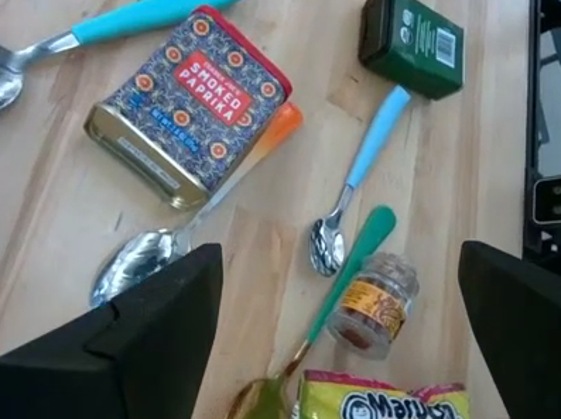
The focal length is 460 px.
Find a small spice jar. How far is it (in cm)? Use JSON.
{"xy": [369, 304], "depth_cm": 25.9}
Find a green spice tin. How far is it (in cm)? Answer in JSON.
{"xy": [413, 43], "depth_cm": 33.5}
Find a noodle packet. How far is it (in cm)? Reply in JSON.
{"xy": [376, 408], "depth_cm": 24.5}
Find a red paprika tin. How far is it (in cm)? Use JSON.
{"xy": [192, 90], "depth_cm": 21.8}
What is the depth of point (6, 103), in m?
0.205
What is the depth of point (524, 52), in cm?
47.8
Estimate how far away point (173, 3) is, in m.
0.255
